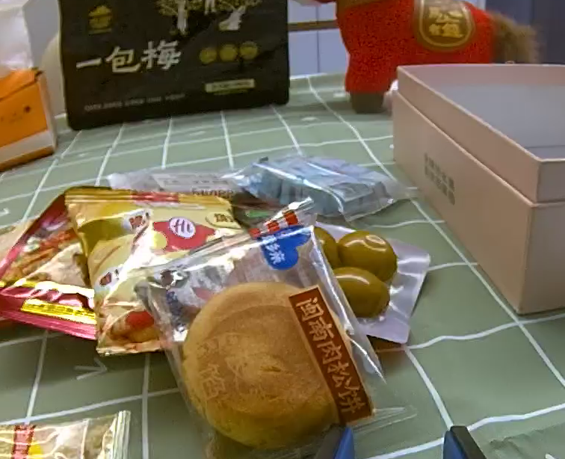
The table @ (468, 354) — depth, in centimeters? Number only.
19.7
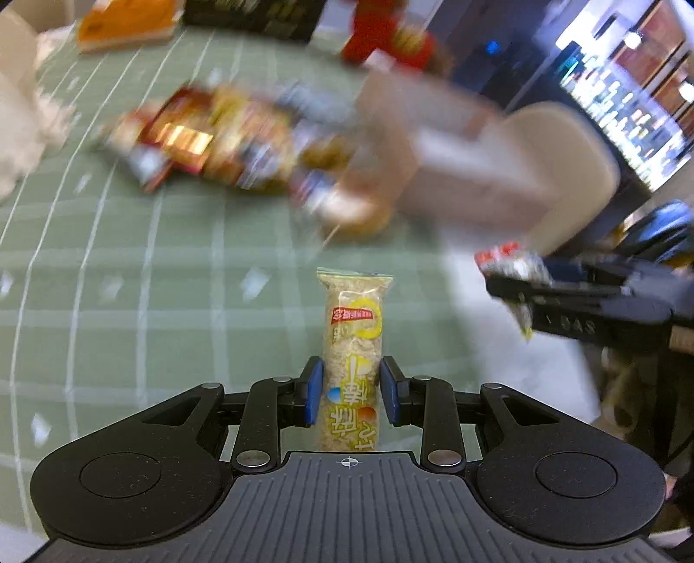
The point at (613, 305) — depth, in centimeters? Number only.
13.1
